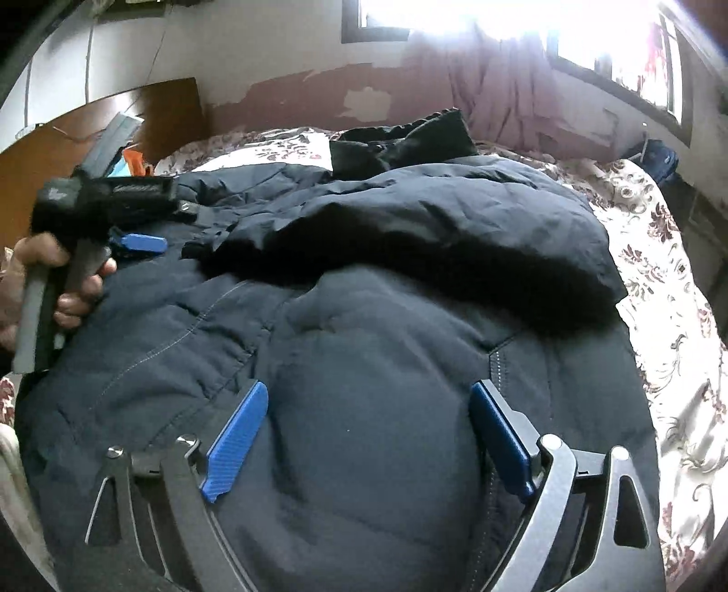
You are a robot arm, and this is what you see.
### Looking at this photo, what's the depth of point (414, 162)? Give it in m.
0.398 m

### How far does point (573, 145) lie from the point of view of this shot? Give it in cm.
80.3 cm

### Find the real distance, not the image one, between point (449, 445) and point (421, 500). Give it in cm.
2.7 cm

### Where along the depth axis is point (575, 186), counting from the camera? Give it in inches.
27.8 in

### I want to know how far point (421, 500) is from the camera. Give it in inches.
3.4 in

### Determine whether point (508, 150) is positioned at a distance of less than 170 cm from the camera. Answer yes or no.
Yes

